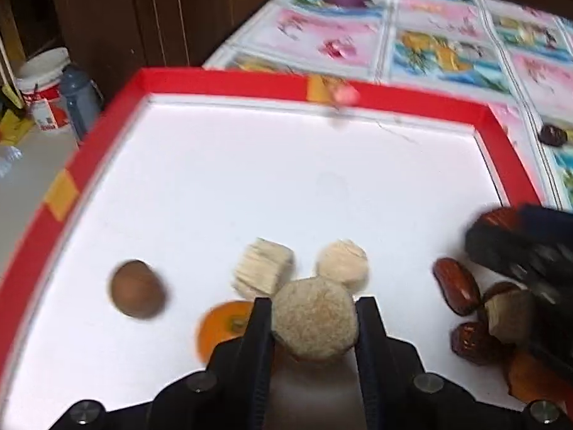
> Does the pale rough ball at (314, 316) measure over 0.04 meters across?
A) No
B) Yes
A
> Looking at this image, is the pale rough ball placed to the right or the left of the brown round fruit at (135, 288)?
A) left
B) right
B
